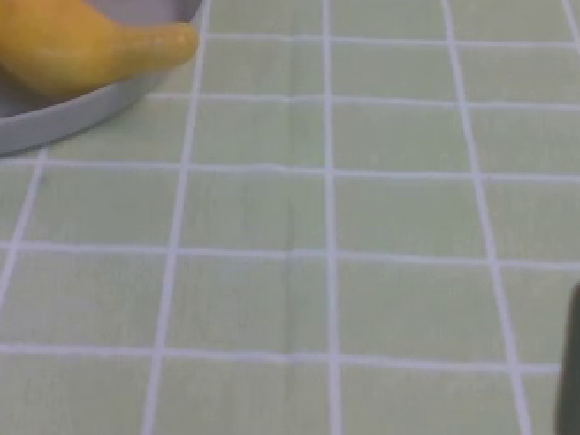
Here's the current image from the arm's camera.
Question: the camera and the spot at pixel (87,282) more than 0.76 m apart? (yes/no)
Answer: No.

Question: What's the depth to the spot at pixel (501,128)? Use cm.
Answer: Approximately 37.9 cm.

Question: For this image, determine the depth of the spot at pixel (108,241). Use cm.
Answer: Approximately 33.0 cm.

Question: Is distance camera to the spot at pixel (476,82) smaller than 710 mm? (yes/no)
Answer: Yes.

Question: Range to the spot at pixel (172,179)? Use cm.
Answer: Approximately 35.3 cm.

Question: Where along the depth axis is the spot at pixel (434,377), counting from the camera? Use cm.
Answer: Approximately 29.5 cm.

